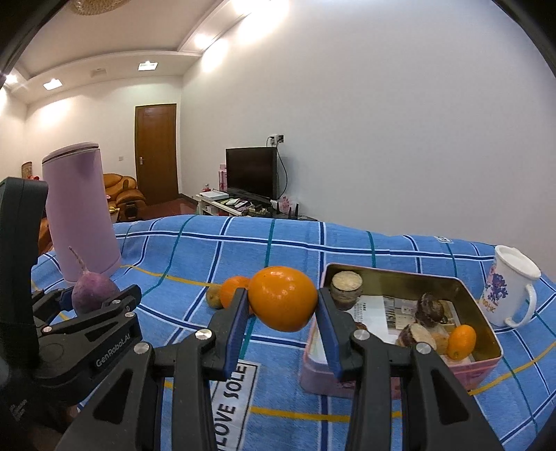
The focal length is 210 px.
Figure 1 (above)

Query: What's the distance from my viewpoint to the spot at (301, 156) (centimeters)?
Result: 162
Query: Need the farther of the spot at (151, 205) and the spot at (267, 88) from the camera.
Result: spot at (151, 205)
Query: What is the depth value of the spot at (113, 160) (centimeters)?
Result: 296
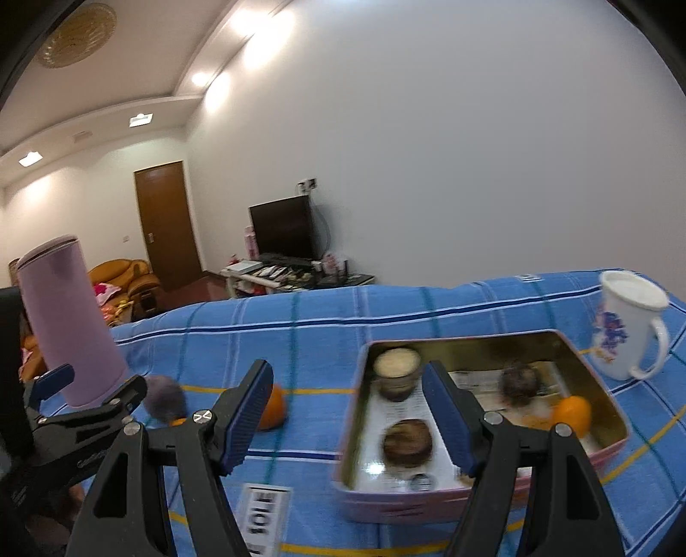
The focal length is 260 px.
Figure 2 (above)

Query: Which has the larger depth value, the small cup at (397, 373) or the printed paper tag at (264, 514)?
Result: small cup
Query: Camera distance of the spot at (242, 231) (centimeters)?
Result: 268
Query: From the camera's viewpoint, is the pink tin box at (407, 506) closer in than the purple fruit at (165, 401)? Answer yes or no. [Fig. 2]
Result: yes
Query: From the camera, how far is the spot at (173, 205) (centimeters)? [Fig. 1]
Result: 373
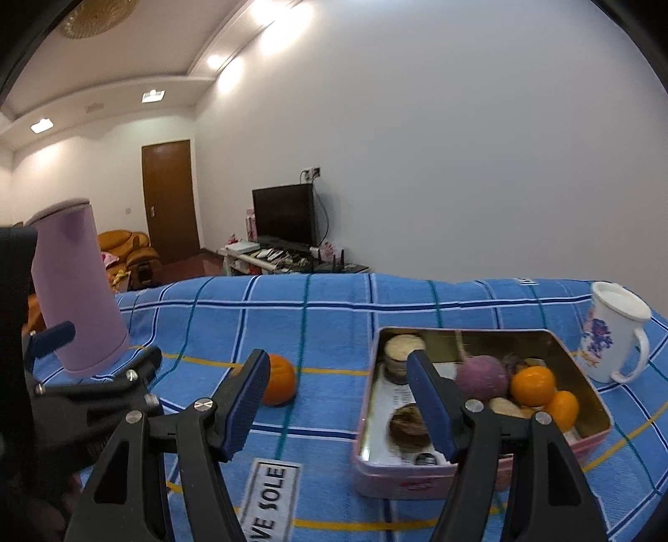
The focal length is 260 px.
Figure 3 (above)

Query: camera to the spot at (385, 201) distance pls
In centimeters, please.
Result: 142
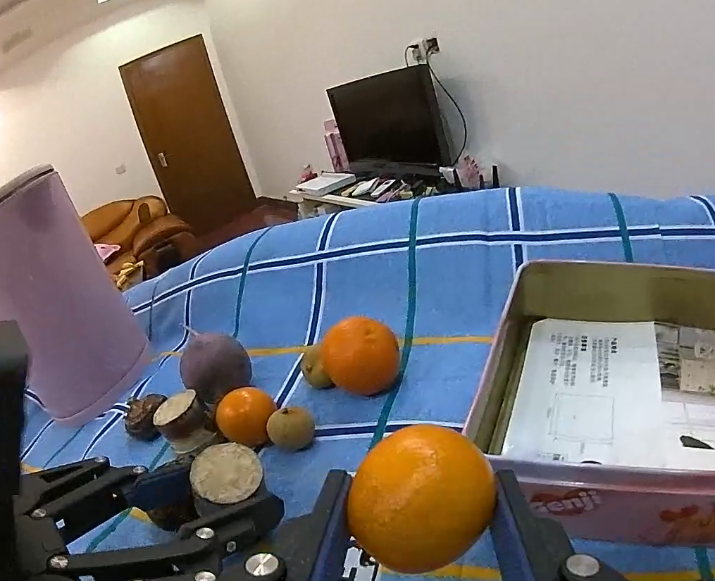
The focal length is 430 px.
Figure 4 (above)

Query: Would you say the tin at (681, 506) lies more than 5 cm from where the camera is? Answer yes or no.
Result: yes
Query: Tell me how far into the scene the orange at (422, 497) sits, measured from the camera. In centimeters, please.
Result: 9
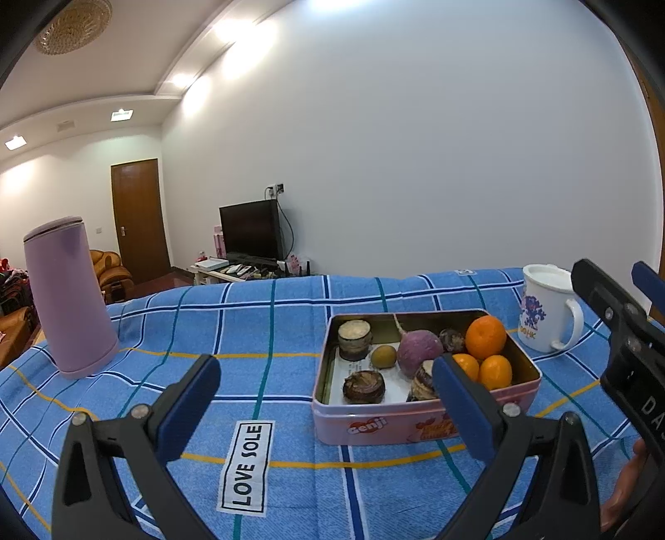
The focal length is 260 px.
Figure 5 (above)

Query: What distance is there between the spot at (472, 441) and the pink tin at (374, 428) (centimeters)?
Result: 12
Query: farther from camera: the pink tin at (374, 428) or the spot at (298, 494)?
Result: pink tin at (374, 428)
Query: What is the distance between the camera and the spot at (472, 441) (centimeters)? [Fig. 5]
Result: 6
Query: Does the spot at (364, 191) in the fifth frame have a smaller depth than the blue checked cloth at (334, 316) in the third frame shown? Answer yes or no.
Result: no
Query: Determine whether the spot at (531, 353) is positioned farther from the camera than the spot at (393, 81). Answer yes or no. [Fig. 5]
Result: no
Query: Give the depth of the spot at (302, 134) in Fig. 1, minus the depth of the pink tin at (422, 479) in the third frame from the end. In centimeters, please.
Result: 143
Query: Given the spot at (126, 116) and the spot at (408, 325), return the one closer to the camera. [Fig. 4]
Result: spot at (408, 325)
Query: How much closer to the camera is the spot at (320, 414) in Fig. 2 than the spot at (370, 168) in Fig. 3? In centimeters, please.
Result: 119
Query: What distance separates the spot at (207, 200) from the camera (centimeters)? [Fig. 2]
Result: 317
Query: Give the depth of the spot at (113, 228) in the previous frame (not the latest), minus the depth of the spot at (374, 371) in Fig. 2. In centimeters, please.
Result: 322
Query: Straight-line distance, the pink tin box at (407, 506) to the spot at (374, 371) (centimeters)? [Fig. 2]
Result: 15
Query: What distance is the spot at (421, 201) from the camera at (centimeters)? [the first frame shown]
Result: 103
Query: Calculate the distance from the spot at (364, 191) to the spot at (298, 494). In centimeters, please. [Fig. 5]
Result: 146
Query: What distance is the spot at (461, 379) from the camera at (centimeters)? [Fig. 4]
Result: 25
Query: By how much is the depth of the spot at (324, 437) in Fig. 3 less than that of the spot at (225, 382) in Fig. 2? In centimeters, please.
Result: 9
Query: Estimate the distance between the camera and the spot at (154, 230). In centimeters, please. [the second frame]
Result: 334
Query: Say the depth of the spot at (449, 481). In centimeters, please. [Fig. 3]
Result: 11
